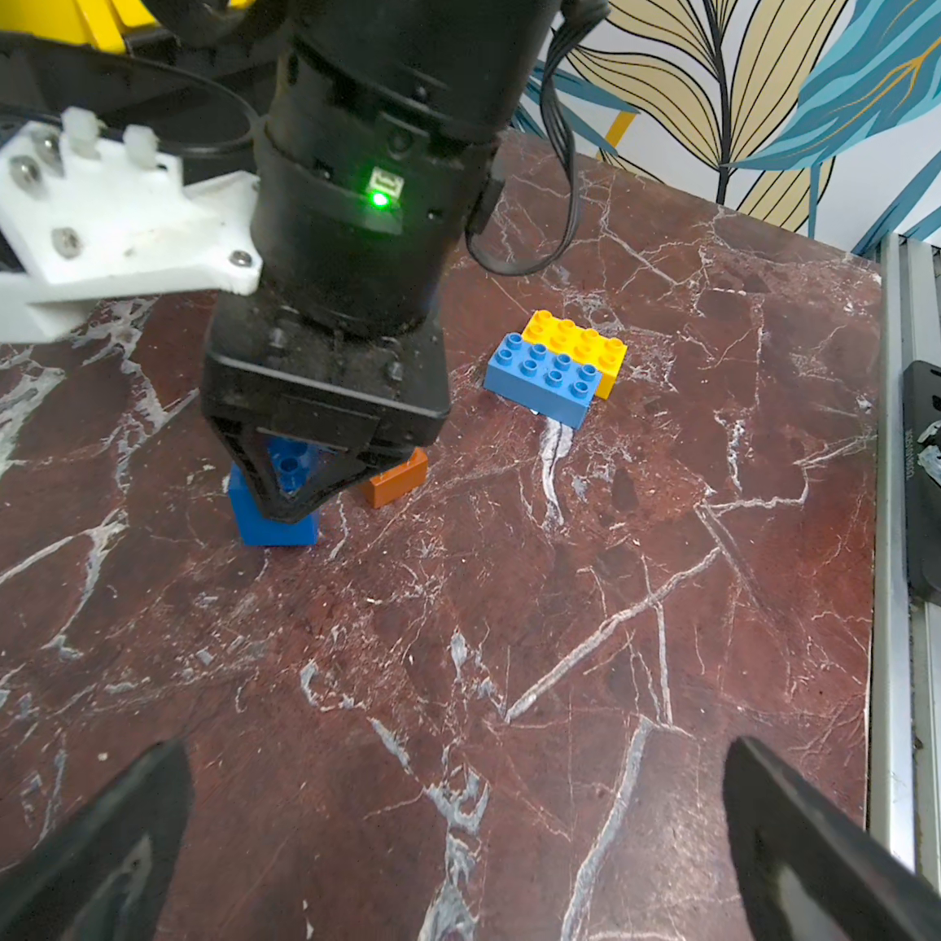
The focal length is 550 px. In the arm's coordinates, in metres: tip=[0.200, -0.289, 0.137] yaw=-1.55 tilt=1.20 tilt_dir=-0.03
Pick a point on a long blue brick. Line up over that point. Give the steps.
Long blue brick: at (541, 378)
Going straight down, the gripper lands at: (405, 864)
Offset right in the image ≈ 0.069 m
Offset up in the image ≈ 0.221 m
Image right, in the arm's axes = (cos(yaw), sin(yaw)) = (cos(-1.55), sin(-1.55)) = (0.021, -1.000)
Image up, in the arm's axes = (-sin(yaw), cos(yaw)) = (1.000, 0.021)
Move = offset right × image right + offset up × image up = 0.069 × (0.021, -1.000) + 0.221 × (1.000, 0.021) = (0.222, -0.064) m
New position = tip + move = (0.200, -0.289) + (0.222, -0.064) = (0.422, -0.353) m
Distance to move = √(0.222² + (-0.064)²) = 0.231 m
Lined up before moving (within 0.02 m)? 0.231 ≥ 0.02, so no
